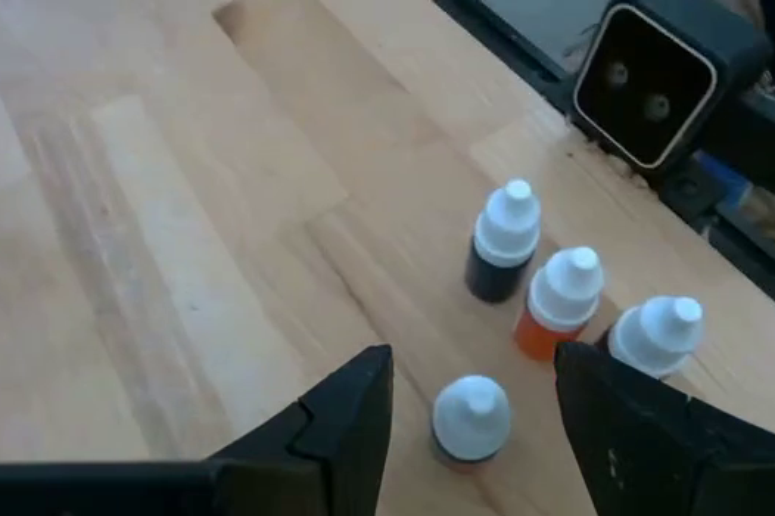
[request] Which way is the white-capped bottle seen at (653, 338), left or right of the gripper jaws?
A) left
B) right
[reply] B)
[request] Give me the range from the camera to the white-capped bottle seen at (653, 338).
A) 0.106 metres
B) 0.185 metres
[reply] A)
